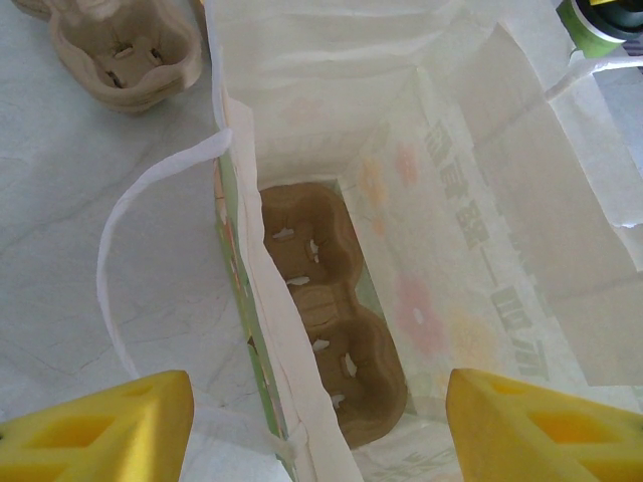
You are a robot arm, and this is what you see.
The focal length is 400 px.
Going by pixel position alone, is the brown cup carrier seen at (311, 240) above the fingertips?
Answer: Yes.
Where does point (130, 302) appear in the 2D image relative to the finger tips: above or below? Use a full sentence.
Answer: Point (130, 302) appears above the finger tips in the 2D image.
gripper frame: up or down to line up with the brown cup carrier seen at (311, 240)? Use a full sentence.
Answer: For pointing at the brown cup carrier seen at (311, 240), the required vertical shift in the gripper frame is down.
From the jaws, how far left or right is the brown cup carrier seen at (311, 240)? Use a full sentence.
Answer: Laterally, the brown cup carrier seen at (311, 240) lies away from the gripper tips by 4 mm to the left.
